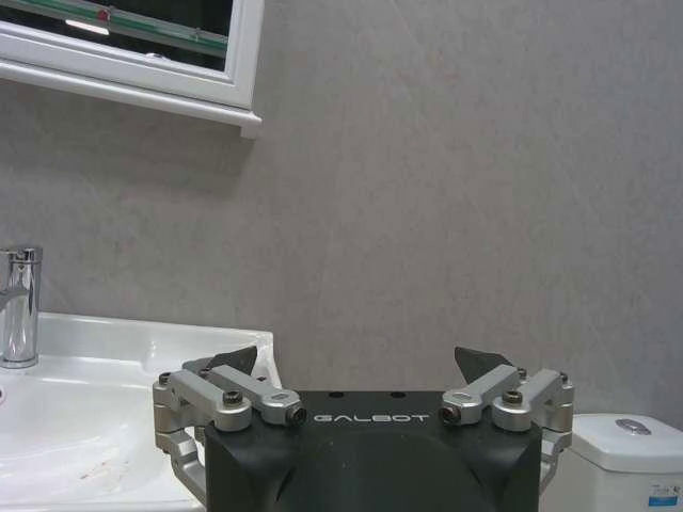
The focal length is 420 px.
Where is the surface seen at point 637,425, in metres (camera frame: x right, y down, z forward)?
(0.717, 0.390, 0.967)

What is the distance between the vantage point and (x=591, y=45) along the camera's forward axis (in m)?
0.966

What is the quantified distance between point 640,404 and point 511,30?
997 millimetres

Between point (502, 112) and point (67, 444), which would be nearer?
point (67, 444)

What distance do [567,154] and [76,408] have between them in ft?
3.641

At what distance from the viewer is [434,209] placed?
898 mm

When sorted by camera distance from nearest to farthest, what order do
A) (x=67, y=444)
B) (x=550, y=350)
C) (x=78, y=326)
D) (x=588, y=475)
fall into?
(x=67, y=444) → (x=78, y=326) → (x=588, y=475) → (x=550, y=350)

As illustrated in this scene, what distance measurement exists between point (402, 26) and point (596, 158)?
1.851 feet

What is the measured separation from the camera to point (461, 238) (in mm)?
919

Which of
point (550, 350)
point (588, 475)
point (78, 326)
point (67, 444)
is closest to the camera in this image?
point (67, 444)

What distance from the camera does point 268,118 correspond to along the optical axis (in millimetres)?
794

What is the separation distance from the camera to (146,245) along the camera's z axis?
759 mm

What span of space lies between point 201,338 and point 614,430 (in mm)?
925

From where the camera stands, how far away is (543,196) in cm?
96.4

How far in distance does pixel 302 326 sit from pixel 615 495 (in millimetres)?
733

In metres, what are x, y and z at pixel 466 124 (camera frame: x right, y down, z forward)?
(0.290, -0.296, 0.901)

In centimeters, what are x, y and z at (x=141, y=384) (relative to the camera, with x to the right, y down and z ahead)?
(-31.1, 20.1, 66.8)

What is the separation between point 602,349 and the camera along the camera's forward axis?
1038 mm

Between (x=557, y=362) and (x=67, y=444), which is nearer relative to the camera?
(x=67, y=444)

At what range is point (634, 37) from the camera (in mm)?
995

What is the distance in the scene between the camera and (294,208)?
819 mm

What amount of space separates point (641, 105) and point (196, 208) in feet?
3.560

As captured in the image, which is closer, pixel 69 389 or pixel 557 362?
pixel 69 389
